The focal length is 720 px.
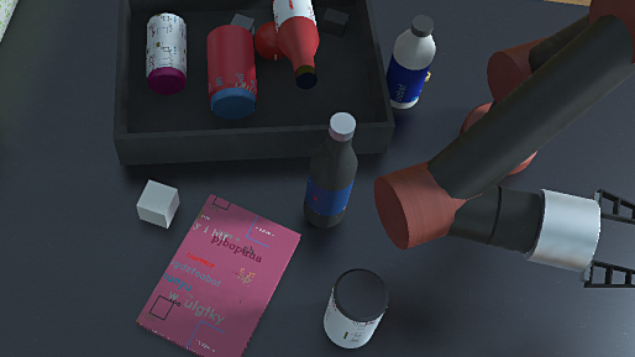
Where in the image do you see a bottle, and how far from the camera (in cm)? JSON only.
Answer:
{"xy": [331, 174], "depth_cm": 90.8}

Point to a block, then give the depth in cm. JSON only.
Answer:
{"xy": [158, 204], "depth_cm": 98.3}

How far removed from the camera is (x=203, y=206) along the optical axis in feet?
3.35

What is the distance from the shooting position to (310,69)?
3.246 feet

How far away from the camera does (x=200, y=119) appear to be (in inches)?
43.34

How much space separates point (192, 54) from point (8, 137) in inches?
12.44

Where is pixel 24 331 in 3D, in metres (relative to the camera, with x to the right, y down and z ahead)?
(-0.385, 0.201, 0.926)

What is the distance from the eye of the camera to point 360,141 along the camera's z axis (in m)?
1.07

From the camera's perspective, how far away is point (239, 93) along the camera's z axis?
104.6 centimetres

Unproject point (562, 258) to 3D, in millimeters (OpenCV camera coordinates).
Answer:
(258, 84, 796)

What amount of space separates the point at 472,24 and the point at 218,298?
2.111 feet

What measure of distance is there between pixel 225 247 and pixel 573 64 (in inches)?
19.80

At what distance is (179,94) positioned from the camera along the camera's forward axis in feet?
3.67

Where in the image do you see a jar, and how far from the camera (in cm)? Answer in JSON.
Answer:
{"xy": [166, 53], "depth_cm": 107.7}

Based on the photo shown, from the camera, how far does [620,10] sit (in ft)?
2.38

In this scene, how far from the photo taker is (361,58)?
1183 mm
